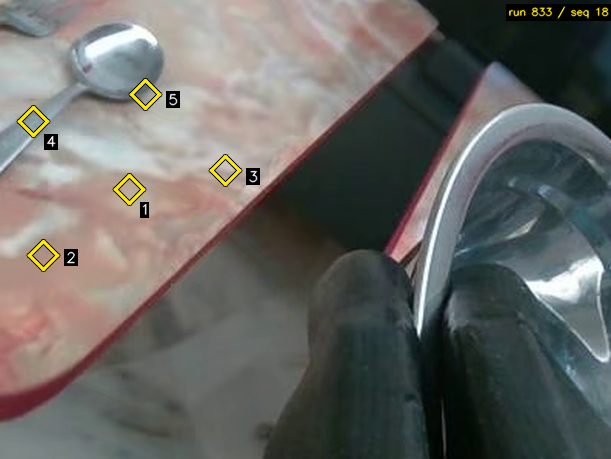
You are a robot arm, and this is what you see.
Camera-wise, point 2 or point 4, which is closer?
point 2
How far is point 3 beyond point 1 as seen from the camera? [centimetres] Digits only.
4.9
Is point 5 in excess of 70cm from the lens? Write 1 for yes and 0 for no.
0
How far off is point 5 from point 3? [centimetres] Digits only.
5.4
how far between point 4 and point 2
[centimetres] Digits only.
6.8
